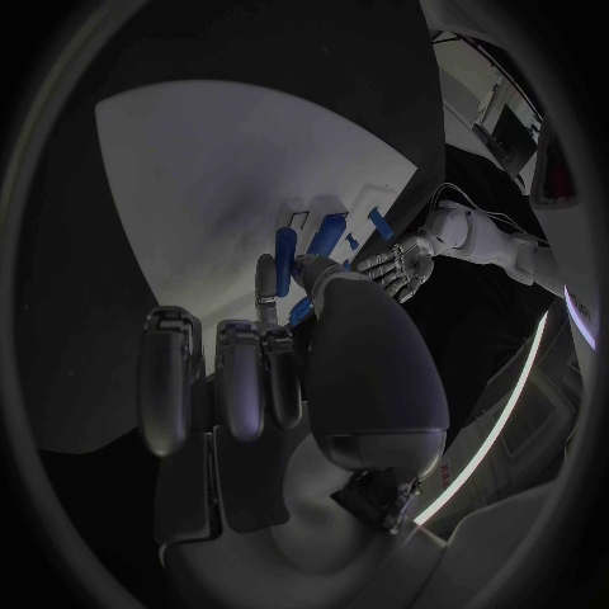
Question: Depth reading at the spot at pixel (287,149)?
Answer: 9.1 cm

Question: How far does the camera sit from the spot at pixel (362,198)?
Answer: 19.8 cm

Question: Give me the depth of the spot at pixel (374,155).
Answer: 14.4 cm

Question: Which one is less deep in the scene, the spot at pixel (310,220) or the spot at pixel (260,213)?
Answer: the spot at pixel (260,213)

Question: Is the spot at pixel (274,213) nearer to the camera than the spot at pixel (341,225), or the other way round?
Answer: the spot at pixel (274,213)

